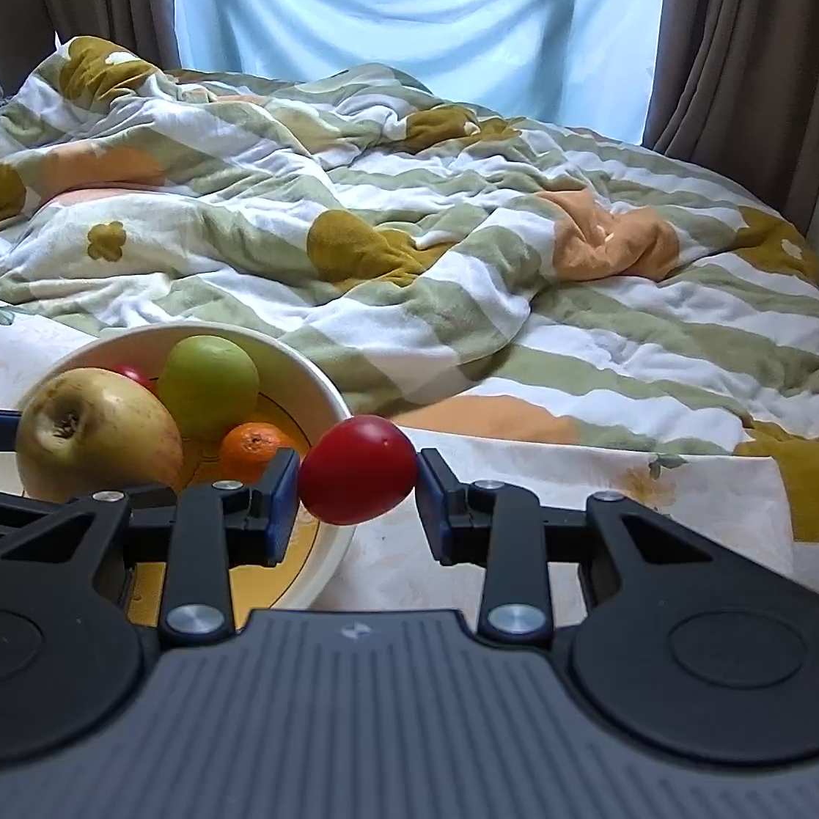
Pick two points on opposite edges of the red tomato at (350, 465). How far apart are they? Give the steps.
Real size ~ 2.5 cm
Edges: (327, 431), (384, 513)
Size in pixels = sqrt((384 - 327)**2 + (513 - 431)**2) = 100 px
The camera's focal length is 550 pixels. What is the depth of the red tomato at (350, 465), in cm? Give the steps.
Distance from the camera = focal length * real size / size in pixels = 550 * 2.5 / 100 = 13.8 cm
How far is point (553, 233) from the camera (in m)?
0.65
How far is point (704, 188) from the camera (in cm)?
84.0
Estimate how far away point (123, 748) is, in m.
0.04
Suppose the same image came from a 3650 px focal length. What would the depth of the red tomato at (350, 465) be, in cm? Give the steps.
Distance from the camera = focal length * real size / size in pixels = 3650 * 2.5 / 100 = 91.2 cm
